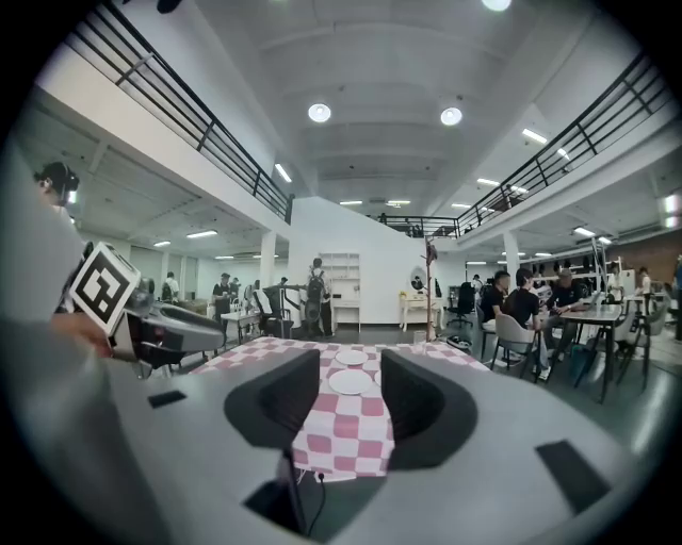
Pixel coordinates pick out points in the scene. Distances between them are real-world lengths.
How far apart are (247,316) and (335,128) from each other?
5.843 metres

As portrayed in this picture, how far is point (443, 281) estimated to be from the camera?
5890mm

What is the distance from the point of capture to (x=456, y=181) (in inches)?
228.45

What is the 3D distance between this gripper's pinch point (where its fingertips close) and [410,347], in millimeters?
895

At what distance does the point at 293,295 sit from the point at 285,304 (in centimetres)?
25.9

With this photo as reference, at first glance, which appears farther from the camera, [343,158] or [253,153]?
[343,158]

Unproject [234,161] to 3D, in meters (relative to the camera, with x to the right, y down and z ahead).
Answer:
(-2.232, -2.207, 2.418)

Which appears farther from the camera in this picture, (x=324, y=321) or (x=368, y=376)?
(x=324, y=321)

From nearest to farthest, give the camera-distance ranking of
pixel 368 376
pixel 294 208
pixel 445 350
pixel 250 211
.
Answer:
1. pixel 368 376
2. pixel 445 350
3. pixel 250 211
4. pixel 294 208

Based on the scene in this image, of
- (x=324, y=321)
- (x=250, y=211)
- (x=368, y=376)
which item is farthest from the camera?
(x=324, y=321)

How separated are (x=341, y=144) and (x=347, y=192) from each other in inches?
118.81

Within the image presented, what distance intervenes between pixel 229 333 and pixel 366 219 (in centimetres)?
430.4

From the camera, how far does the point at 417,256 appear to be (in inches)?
164.39

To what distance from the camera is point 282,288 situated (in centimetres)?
297.9

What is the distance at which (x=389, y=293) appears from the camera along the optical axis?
406.5cm

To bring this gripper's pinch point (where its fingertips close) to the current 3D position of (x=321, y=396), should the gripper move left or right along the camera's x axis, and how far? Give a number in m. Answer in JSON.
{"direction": "left", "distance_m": 0.078}

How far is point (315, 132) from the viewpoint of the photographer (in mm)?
4219

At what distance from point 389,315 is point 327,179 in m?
6.351

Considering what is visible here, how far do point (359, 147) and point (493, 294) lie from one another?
19.622 ft

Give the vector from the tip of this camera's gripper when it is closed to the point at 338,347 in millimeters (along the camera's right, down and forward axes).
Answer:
(-47, 375, 757)

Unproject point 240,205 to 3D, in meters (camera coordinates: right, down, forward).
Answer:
(-1.978, -1.227, 2.516)

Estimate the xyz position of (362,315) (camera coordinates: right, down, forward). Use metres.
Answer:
(0.387, 1.109, 4.030)

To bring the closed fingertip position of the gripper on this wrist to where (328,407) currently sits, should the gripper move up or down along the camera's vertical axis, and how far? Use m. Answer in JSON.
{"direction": "down", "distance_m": 0.342}

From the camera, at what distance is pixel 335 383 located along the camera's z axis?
0.498 metres

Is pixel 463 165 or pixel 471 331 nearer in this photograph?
pixel 471 331

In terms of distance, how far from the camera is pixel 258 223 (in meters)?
3.093

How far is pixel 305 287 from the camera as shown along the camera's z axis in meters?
3.797
